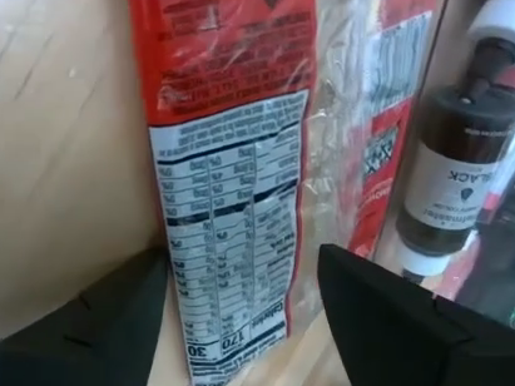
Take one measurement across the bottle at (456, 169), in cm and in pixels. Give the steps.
True span ≈ 3.4 cm
Opposite edges: (416, 152), (491, 184)
Span in pixels = √((491 - 416)² + (184 - 152)²) = 82 px
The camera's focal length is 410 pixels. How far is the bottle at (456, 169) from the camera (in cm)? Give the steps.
Depth = focal length · true span / span in pixels = 410 · 3.4 / 82 = 17.0 cm
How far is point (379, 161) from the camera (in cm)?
15.3
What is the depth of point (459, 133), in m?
0.165
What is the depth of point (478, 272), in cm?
34.6
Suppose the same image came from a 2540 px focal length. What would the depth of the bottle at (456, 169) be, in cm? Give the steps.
Depth = focal length · true span / span in pixels = 2540 · 3.4 / 82 = 105.3 cm
